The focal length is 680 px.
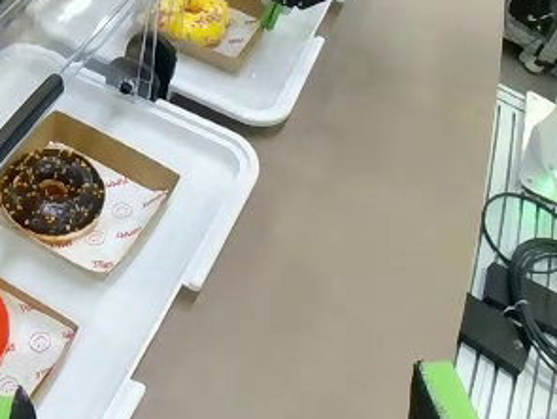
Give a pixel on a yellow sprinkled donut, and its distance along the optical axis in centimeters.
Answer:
(195, 16), 76.9 centimeters

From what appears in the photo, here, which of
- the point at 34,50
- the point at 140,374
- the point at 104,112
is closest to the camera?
the point at 34,50

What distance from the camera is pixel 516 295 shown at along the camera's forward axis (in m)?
0.868

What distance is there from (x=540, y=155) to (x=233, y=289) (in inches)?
25.95

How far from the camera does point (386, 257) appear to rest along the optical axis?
67.9cm

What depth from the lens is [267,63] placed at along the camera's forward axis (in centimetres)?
78.4

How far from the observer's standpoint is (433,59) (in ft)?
2.938

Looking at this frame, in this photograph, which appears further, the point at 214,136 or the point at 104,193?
the point at 214,136

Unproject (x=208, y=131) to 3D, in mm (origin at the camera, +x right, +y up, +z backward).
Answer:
(-69, 78, -675)

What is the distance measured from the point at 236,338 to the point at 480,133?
43.6cm

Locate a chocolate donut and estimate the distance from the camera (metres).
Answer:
(51, 191), 0.578 metres

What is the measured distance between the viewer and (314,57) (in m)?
0.789

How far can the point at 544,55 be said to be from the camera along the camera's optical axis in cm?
254.3

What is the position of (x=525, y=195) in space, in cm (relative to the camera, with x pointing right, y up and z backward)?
(38.4, 2.0, -101.1)

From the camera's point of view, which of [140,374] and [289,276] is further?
[289,276]

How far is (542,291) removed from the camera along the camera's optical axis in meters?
0.888

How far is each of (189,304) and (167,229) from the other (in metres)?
0.074

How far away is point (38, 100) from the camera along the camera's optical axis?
41.5 centimetres

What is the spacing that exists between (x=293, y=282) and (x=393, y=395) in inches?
5.49
